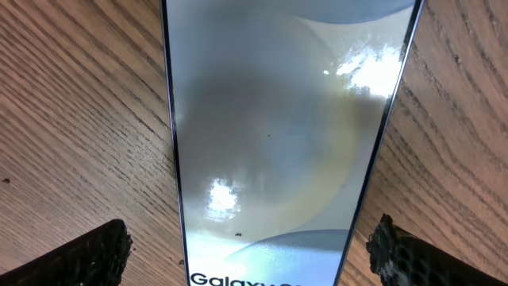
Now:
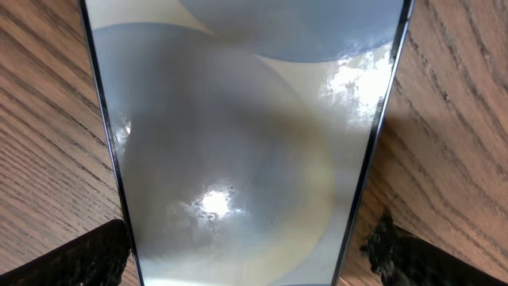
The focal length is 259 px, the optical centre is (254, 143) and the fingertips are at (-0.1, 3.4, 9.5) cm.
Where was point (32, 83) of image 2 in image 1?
[107, 43]
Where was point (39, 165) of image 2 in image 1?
[103, 117]
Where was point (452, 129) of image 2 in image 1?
[462, 89]
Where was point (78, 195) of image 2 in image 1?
[133, 145]
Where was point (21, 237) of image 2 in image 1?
[81, 184]
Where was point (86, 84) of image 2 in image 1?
[151, 45]
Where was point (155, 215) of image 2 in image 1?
[201, 160]
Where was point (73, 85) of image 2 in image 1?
[140, 45]
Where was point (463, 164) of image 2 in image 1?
[471, 122]
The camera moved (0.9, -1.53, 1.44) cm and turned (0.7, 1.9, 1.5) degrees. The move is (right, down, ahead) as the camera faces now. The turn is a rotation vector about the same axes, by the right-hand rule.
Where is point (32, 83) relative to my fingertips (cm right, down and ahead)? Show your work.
Same point in image 1: (107, 43)
Lens distortion: small
With the camera's turn undone = (107, 43) rotated by (-0.7, -1.9, -1.5) degrees = (94, 49)
Shift in x = 94 - 32 = 62 px
Pixels from centre = 94 - 254 = -160 px
Depth = (focal length * move right - pixels from centre * move ahead) / shift = (259 * 0.9 - (-160) * 1.44) / 62 = (233.1 - (-230.4)) / 62 = 463.5 / 62 = 7.5 cm
Right of the camera = (x - centre x) * depth / focal length = (32 - 254) * 7.5 / 259 = -6.4 cm
Down from the camera = (y - centre y) * depth / focal length = (83 - 143) * 7.5 / 259 = -1.7 cm
Offset = (right, down, depth) - fingertips = (-6.4, -1.7, 7.5) - (-0.1, 3.4, 9.5) = (-6.3, -5.1, -2.0) cm
Between the fingers? no
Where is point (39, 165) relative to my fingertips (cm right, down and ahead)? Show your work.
Same point in image 1: (103, 117)
Lens distortion: small
With the camera's turn undone = (103, 117) rotated by (-0.7, -1.9, -1.5) degrees = (91, 124)
Shift in x = 91 - 39 = 52 px
Pixels from centre = 91 - 254 = -163 px
Depth = (focal length * move right - pixels from centre * move ahead) / shift = (259 * 0.9 - (-163) * 1.44) / 52 = (233.1 - (-234.72)) / 52 = 467.82 / 52 = 9.0 cm
Right of the camera = (x - centre x) * depth / focal length = (39 - 254) * 9.0 / 259 = -7.5 cm
Down from the camera = (y - centre y) * depth / focal length = (165 - 143) * 9.0 / 259 = 0.8 cm
Offset = (right, down, depth) - fingertips = (-7.5, 0.8, 9.0) - (-0.1, 3.4, 9.5) = (-7.4, -2.6, -0.5) cm
Between the fingers? no
